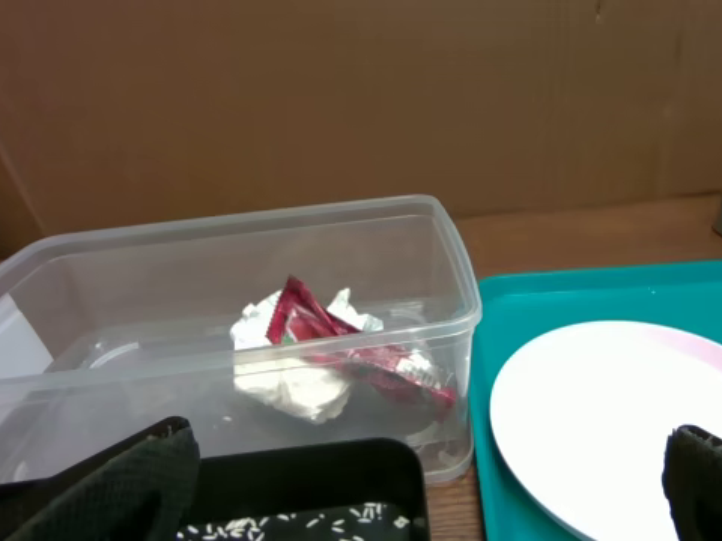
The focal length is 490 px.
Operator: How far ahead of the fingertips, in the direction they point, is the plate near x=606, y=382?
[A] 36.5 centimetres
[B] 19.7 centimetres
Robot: B
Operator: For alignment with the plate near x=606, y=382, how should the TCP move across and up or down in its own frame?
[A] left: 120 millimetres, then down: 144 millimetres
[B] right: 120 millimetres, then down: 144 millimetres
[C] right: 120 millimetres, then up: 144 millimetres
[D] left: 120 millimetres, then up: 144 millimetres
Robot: B
